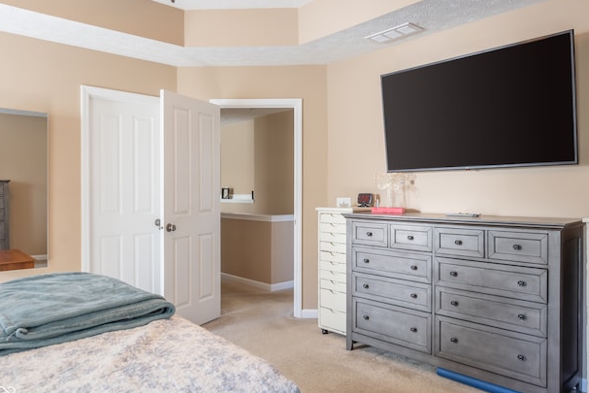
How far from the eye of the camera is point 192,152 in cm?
392

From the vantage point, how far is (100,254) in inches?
148

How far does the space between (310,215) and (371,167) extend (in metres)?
0.80

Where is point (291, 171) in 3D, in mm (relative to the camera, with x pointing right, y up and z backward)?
(-40, 353, -5974)

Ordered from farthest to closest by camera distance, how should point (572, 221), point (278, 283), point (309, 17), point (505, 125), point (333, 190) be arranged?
point (278, 283), point (333, 190), point (309, 17), point (505, 125), point (572, 221)

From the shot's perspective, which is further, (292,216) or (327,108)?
(292,216)

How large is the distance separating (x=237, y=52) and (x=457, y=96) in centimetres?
196

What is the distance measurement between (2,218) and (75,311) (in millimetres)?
2285

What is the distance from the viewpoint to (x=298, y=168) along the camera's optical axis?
4227mm

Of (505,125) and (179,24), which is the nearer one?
(505,125)

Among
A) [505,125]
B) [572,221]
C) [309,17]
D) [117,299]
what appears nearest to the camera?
[117,299]

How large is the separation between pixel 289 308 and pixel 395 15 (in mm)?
3038

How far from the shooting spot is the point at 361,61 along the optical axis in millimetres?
3924

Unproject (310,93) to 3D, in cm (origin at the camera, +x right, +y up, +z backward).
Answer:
(16, 102, -423)

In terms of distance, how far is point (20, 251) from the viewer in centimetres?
331

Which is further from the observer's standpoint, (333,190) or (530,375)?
(333,190)

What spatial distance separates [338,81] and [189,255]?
85.4 inches

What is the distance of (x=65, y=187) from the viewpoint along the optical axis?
3573 millimetres

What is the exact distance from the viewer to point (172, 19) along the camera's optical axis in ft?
12.1

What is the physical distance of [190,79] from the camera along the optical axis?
14.0ft

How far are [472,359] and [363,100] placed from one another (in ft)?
7.65

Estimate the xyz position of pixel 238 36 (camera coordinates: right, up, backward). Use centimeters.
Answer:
(-48, 138, -369)

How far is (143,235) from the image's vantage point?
13.2ft
